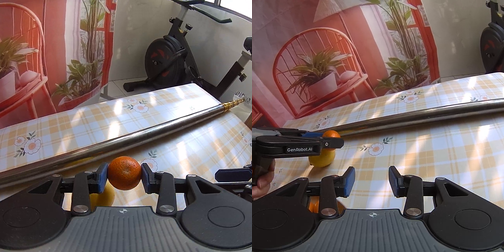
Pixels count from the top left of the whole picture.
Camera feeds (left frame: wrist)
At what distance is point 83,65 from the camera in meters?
0.68

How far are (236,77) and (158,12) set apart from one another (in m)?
0.96

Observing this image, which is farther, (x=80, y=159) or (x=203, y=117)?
(x=203, y=117)

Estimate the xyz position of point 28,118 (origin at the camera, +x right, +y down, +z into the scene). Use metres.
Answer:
(-0.391, -0.032, 0.490)

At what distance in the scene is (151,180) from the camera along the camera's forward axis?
0.10 metres

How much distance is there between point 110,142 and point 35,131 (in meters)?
0.17

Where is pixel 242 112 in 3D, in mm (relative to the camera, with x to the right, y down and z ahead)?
(496, -61, 473)

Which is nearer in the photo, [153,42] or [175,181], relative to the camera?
[175,181]

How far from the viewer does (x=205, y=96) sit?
470mm

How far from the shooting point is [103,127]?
303 mm

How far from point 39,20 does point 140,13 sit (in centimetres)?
103.6

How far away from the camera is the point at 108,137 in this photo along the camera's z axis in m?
0.28

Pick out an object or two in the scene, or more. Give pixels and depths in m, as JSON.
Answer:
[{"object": "orange", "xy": [124, 173], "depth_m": 0.124}, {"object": "desk", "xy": [194, 155], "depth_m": 0.274}]

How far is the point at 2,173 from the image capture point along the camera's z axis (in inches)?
6.44

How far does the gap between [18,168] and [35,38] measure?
0.45 meters

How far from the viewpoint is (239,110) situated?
492 mm

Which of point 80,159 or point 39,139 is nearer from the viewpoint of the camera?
point 80,159

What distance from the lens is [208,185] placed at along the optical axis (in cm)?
7.6
